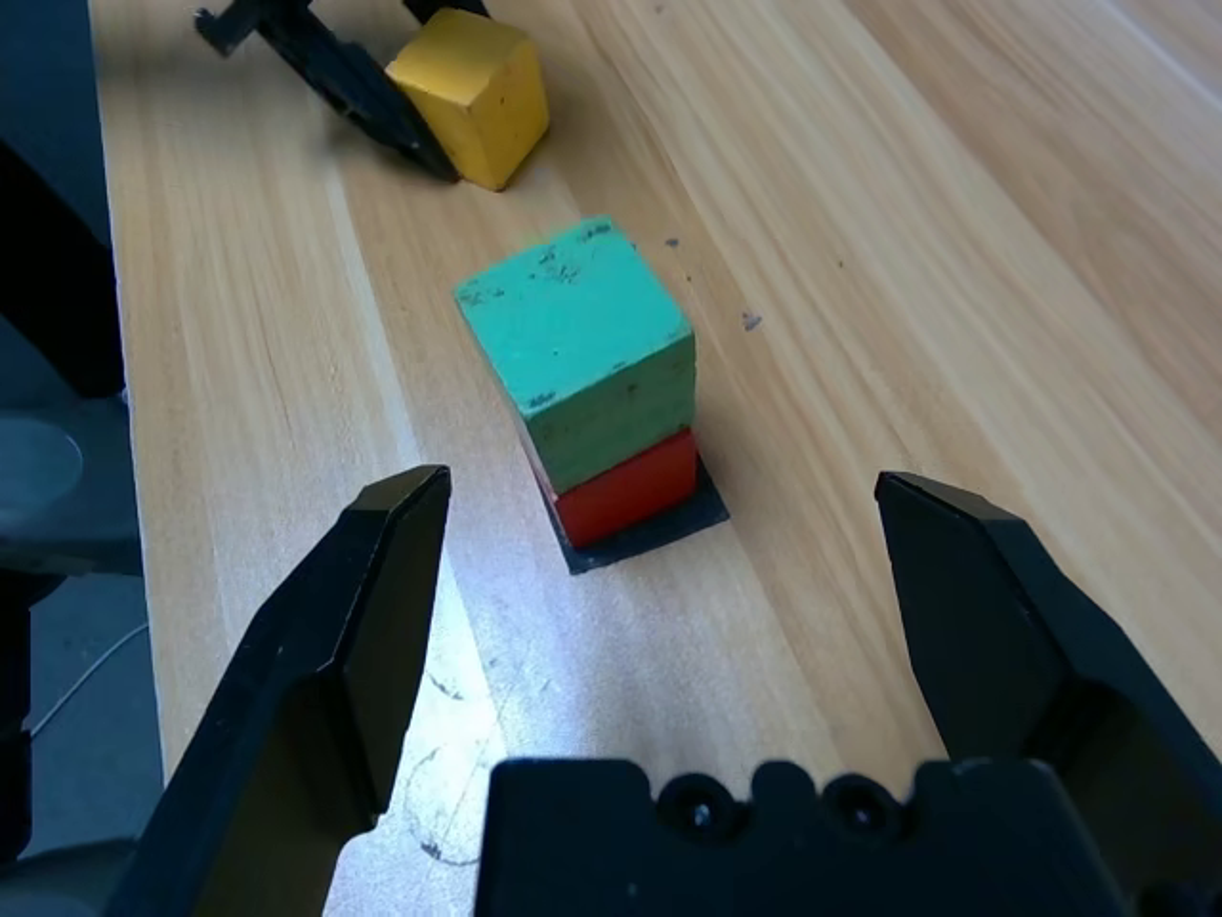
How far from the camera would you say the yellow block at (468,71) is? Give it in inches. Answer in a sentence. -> The depth of the yellow block at (468,71) is 10.2 in.
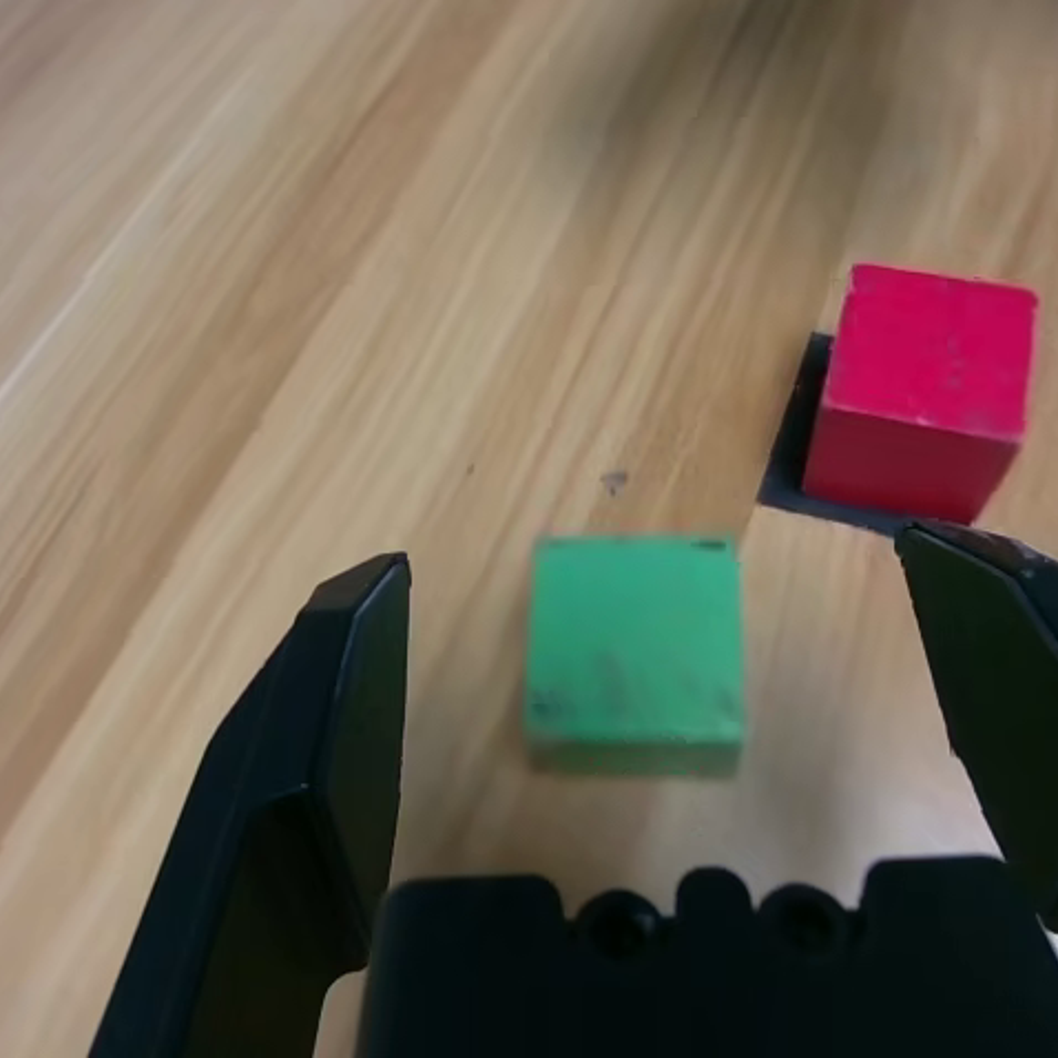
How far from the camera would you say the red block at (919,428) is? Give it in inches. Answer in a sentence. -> The depth of the red block at (919,428) is 7.0 in.
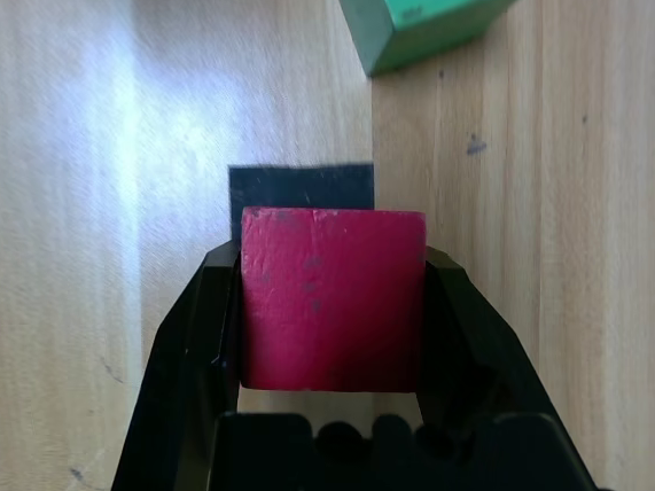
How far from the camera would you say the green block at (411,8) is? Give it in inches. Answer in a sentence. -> The depth of the green block at (411,8) is 4.6 in.
